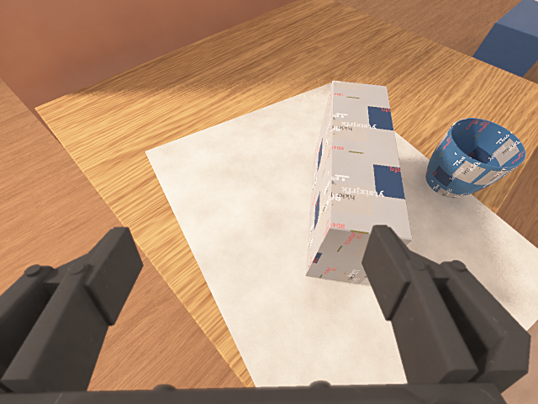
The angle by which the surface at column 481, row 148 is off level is 84 degrees.
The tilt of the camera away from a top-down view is 32 degrees.
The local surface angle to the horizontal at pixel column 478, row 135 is 88 degrees.
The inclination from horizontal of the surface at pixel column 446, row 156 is 88 degrees.
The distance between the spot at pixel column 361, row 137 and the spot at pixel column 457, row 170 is 15.2 cm.
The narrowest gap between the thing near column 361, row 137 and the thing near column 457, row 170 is 8.8 cm.
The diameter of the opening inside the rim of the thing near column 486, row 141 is 7.8 cm.
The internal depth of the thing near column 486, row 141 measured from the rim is 7.2 cm.
